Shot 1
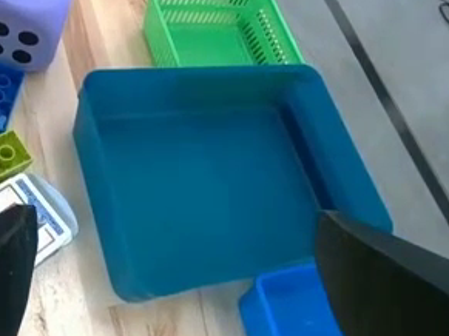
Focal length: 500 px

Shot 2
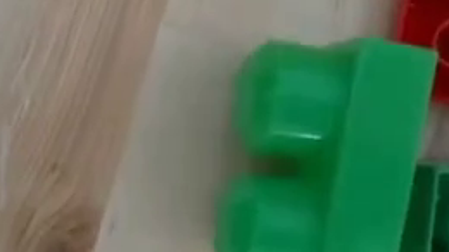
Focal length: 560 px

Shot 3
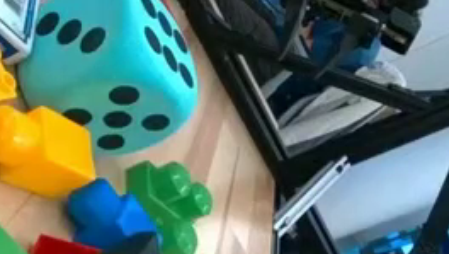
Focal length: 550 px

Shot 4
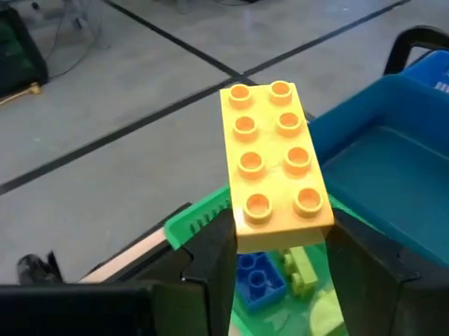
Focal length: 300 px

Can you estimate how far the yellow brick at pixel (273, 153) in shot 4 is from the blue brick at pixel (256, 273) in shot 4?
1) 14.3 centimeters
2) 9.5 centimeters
1) 14.3 centimeters
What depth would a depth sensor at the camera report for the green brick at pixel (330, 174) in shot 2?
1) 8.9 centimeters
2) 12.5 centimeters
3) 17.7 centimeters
2) 12.5 centimeters
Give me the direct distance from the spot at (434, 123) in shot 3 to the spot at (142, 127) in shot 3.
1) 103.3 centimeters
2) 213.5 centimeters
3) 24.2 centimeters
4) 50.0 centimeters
4) 50.0 centimeters
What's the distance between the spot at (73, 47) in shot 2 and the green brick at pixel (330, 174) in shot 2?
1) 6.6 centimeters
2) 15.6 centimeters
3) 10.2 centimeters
1) 6.6 centimeters
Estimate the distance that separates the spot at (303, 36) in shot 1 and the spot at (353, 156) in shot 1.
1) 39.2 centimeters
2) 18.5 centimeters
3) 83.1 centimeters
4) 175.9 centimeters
4) 175.9 centimeters
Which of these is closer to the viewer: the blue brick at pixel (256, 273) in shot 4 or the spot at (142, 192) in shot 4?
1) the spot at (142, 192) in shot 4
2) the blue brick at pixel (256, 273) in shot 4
2) the blue brick at pixel (256, 273) in shot 4
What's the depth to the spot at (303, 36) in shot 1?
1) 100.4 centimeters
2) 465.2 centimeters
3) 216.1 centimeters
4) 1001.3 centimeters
3) 216.1 centimeters
